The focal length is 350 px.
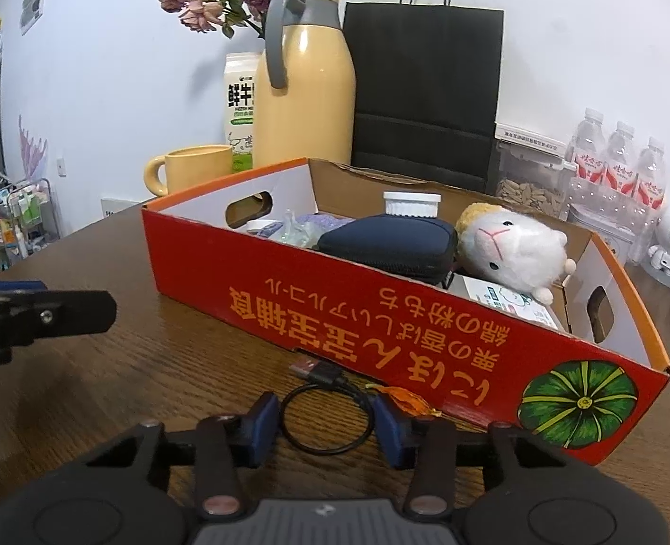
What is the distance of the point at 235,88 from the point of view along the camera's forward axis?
20.18 inches

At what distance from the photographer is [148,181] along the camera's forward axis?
463 millimetres

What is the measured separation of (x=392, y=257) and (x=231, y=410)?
0.110 meters

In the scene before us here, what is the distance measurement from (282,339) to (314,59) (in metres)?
0.356

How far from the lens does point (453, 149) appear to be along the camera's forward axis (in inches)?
18.60

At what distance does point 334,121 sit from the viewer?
427mm

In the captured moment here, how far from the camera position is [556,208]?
1.382 feet

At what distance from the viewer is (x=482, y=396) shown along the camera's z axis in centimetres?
15.1

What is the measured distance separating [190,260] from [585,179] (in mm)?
560

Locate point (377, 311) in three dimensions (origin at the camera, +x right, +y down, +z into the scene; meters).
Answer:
(0.019, 0.018, 0.160)

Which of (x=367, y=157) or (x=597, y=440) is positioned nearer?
(x=597, y=440)

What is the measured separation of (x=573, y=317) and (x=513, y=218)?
0.124 meters

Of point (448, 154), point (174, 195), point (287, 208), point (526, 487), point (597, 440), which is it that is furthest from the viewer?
point (448, 154)

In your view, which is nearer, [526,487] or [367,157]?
[526,487]

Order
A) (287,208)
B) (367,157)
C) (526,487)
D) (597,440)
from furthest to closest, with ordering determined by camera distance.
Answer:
(367,157) > (287,208) > (597,440) > (526,487)

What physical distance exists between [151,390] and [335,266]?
0.398ft

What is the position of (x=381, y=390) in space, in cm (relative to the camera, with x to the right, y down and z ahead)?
(2.4, 6.0, 17.3)

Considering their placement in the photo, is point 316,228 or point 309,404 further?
point 316,228

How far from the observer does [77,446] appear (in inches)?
4.92

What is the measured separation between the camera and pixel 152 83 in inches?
31.36

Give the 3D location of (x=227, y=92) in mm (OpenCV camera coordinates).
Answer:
(-174, -305, 513)

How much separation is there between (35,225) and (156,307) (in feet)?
5.542

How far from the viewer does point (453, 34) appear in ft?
1.320
